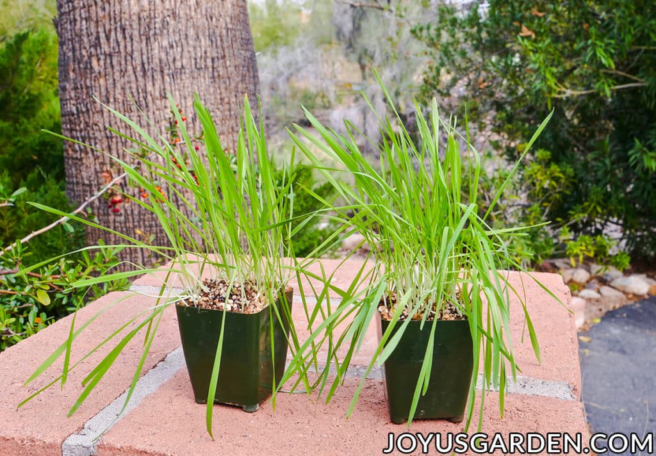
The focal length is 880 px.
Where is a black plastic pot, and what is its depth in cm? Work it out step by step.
Position in the image: (235, 354)
Edge pixels: (181, 339), (283, 366)
Apparent size = √((283 − 181)² + (366 − 339)²) = 106 px
Physical size ≈ 10.4 cm
Distance from the camera = focal length × physical size / apparent size = 880 × 10.4 / 106 = 86.3 cm
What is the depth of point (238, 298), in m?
0.880
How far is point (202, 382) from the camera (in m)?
0.871
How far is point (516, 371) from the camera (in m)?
0.951
